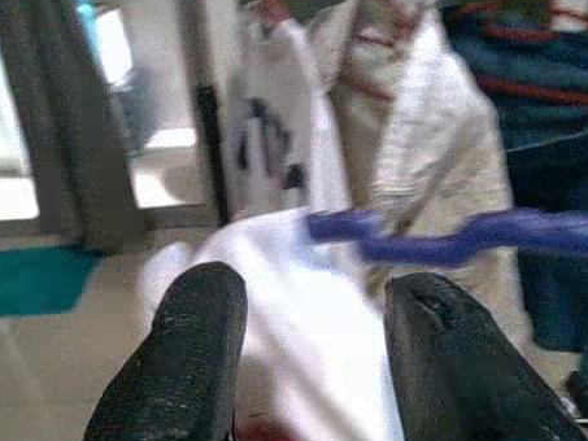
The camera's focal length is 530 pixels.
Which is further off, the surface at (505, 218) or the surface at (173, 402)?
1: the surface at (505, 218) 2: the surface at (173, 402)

1

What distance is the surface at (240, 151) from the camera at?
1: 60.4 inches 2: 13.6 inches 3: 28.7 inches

3

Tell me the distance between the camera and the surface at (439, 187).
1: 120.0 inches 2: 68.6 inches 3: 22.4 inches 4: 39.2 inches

3

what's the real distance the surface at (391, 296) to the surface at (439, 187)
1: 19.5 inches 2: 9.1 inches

1

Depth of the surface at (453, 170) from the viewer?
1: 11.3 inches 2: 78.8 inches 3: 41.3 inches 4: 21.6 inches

4

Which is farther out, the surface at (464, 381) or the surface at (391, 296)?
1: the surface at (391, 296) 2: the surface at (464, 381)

1

